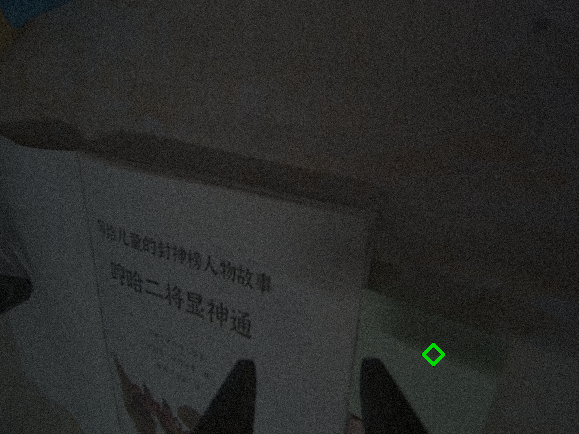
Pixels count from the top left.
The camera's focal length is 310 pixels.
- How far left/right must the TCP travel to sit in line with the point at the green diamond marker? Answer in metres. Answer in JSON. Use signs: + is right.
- {"right_m": 0.045}
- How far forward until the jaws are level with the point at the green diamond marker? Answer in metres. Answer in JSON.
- {"estimate_m": 0.011}
